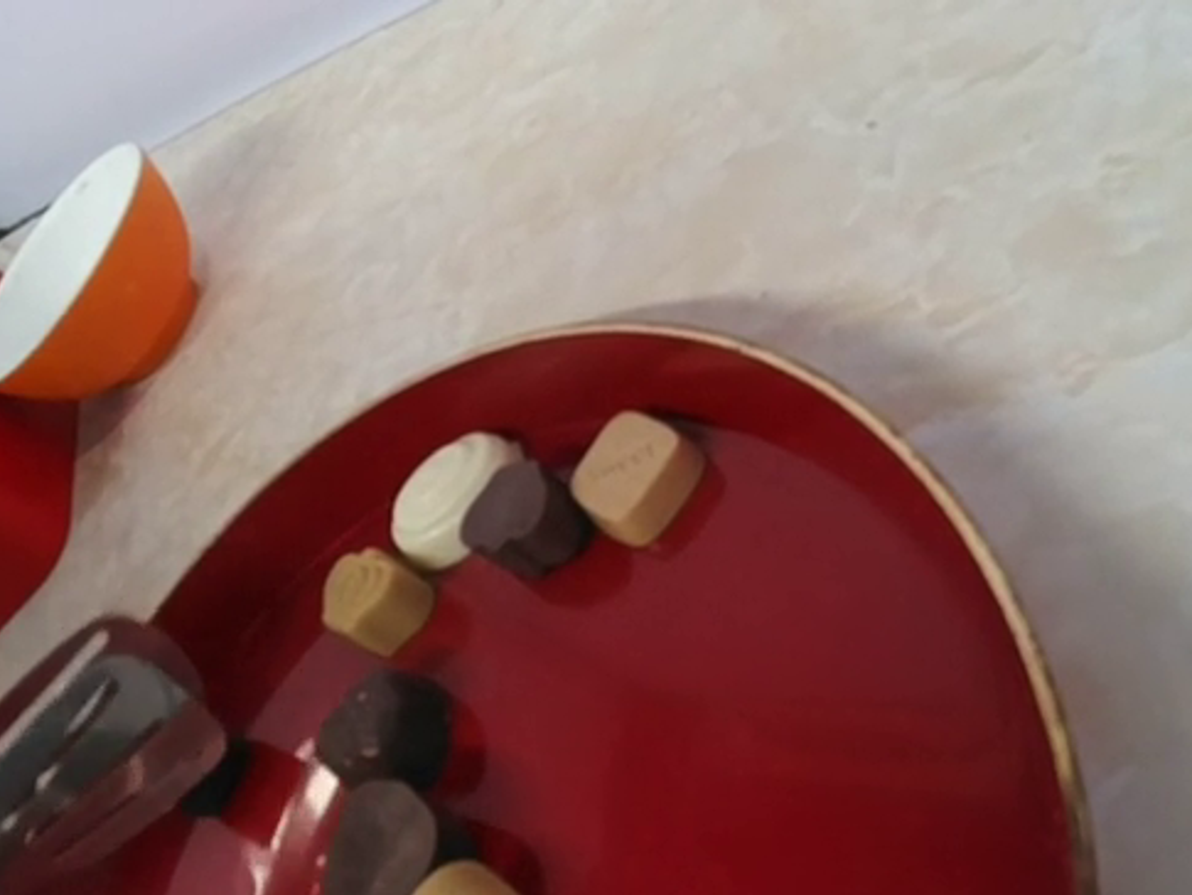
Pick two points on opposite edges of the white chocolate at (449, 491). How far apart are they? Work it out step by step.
Real span: about 3.4 cm
Edge pixels: (413, 558), (482, 433)
Span in pixels = sqrt((482 - 413)^2 + (558 - 433)^2) = 143 px
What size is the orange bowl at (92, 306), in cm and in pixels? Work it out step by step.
Real span: about 9.9 cm
Edge pixels: (25, 397), (171, 193)
Span in pixels = sqrt((171 - 25)^2 + (397 - 193)^2) = 251 px
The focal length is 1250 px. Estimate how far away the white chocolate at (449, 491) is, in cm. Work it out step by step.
Depth = focal length * real span / span in pixels = 1250 * 3.4 / 143 = 29.7 cm
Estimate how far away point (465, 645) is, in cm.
28.9
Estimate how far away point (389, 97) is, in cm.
47.1
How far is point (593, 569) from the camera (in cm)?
27.3
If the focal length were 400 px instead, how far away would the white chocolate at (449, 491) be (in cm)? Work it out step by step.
Depth = focal length * real span / span in pixels = 400 * 3.4 / 143 = 9.5 cm
